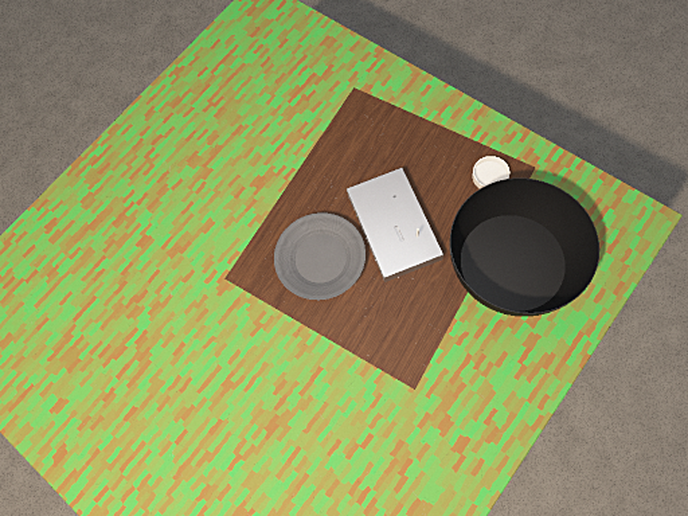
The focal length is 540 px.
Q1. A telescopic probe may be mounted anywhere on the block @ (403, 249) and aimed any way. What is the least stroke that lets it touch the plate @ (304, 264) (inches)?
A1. Approx. 0.3 inches.

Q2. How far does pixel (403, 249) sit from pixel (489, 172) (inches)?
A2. Approx. 9.0 inches.

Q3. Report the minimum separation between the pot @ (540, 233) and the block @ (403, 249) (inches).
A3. Approx. 0.7 inches.

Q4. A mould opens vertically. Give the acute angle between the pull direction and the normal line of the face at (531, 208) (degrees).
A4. Approx. 67°.

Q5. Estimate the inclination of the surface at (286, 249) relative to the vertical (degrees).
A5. Approx. 63°.

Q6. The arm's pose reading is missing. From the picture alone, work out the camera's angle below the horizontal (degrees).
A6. Approx. 70°.

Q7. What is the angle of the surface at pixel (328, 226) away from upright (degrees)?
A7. Approx. 64°.

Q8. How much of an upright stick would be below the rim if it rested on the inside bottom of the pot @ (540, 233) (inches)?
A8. Approx. 3.7 inches.

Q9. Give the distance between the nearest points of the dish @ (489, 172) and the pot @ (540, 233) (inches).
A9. Approx. 1.5 inches.

